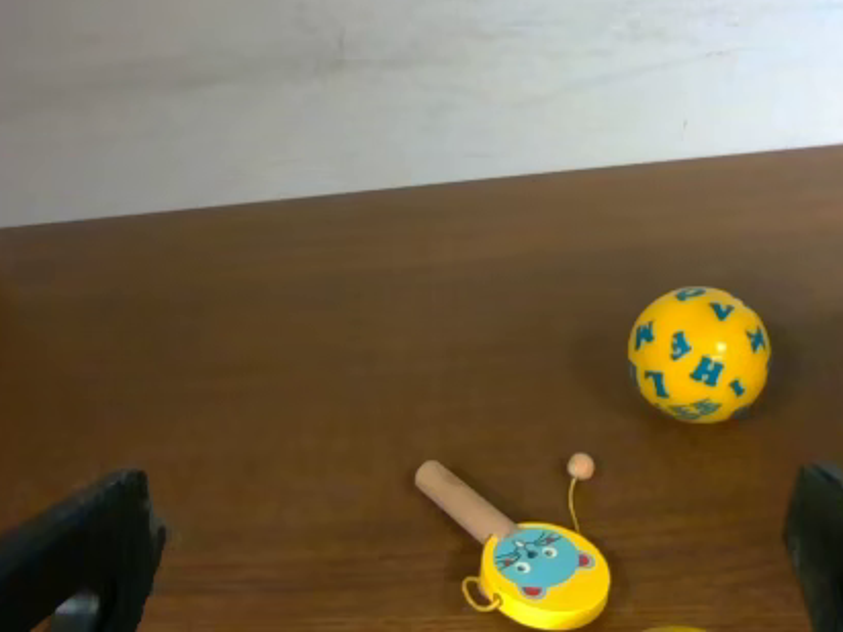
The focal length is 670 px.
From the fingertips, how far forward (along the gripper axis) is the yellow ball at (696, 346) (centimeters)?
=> About 19.5 centimeters along the axis.
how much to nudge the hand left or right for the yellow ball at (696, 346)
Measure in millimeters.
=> 102 millimeters to the right, roughly.
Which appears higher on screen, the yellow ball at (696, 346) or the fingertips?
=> The yellow ball at (696, 346) is higher in the shot.
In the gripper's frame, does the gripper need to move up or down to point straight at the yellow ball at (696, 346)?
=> You'd move down.
